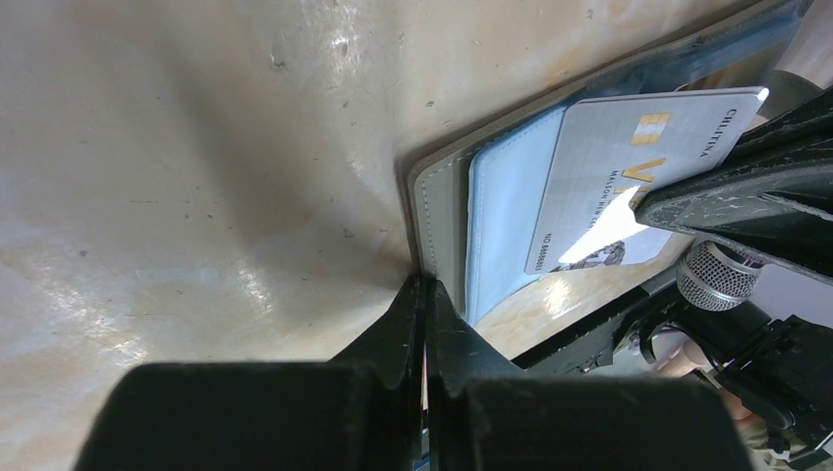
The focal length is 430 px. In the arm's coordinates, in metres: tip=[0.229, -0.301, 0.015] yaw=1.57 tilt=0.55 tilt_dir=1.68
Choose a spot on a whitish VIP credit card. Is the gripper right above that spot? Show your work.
Whitish VIP credit card: pixel (640, 141)
Spot straight below the gripper: (417, 282)
Offset right in the image ≈ 0.067 m
Offset up in the image ≈ 0.048 m
Image right, in the arm's axes = (cos(yaw), sin(yaw)) = (cos(1.57), sin(1.57)) = (0.001, 1.000)
Image up, in the arm's axes = (-sin(yaw), cos(yaw)) = (-1.000, 0.001)
Move = offset right * image right + offset up * image up = 0.067 * (0.001, 1.000) + 0.048 * (-1.000, 0.001) = (-0.048, 0.067) m
Target = tip + move = (0.229, -0.301) + (-0.048, 0.067) = (0.181, -0.234) m
Distance to move = sqrt((-0.048)^2 + 0.067^2) = 0.082 m
Lined up (within 0.02 m)? 0.082 >= 0.02, so no
